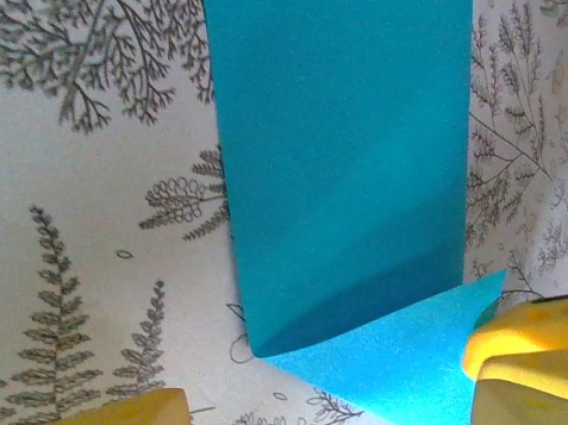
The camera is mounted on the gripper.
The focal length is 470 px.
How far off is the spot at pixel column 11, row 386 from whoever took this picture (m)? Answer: 0.087 m
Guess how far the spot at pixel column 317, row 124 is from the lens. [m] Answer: 0.122 m
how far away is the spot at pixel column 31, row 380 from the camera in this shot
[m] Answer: 0.089 m
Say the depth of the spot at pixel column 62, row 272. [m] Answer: 0.090 m
